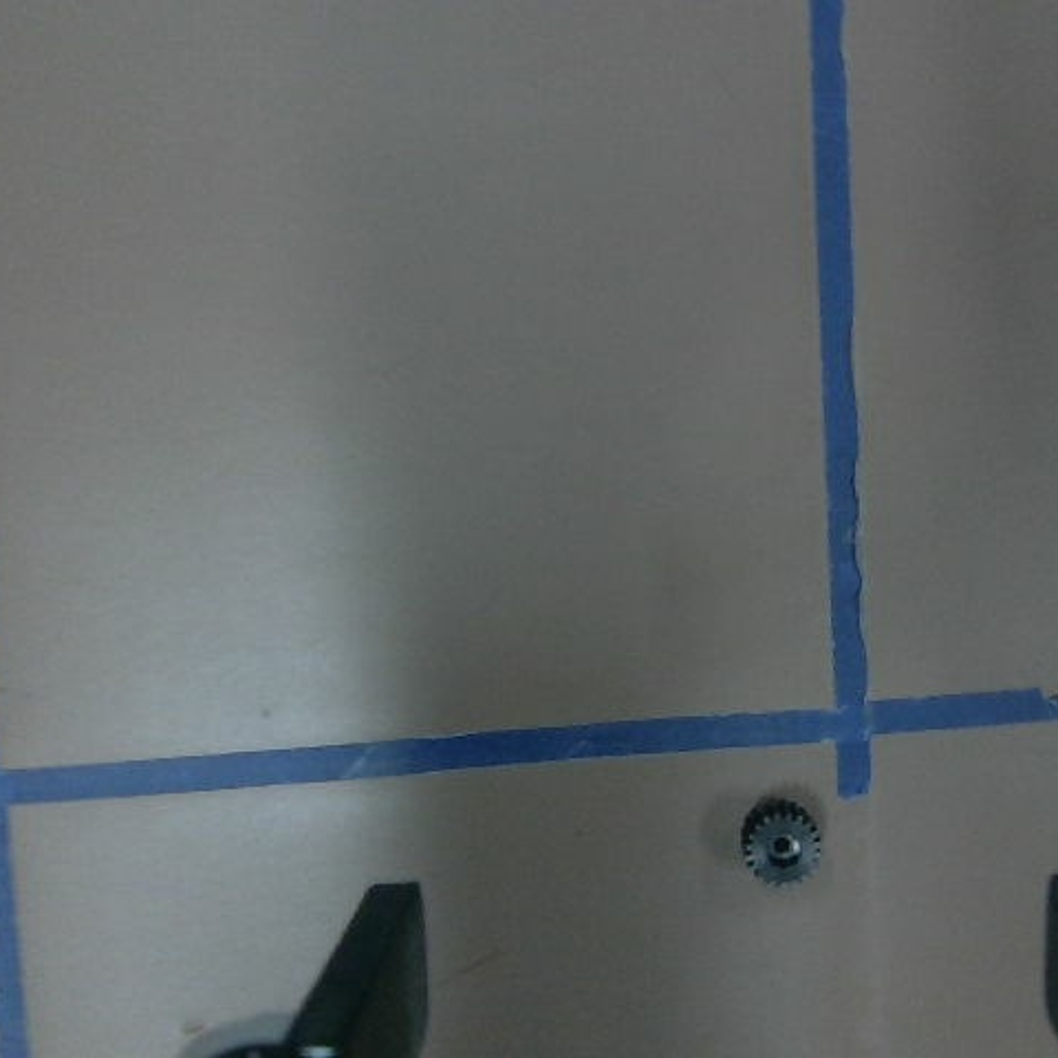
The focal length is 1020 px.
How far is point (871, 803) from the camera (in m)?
0.293
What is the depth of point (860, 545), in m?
0.289
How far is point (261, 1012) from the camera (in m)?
0.290
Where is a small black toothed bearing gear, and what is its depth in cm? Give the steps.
Location: (779, 832)
Opposite edges: (781, 799), (781, 884)
Apparent span = 884 − 799 = 85 px
Real span ≈ 2.4 cm
Distance = focal length × real span / apparent span = 1020 × 2.4 / 85 = 28.8 cm
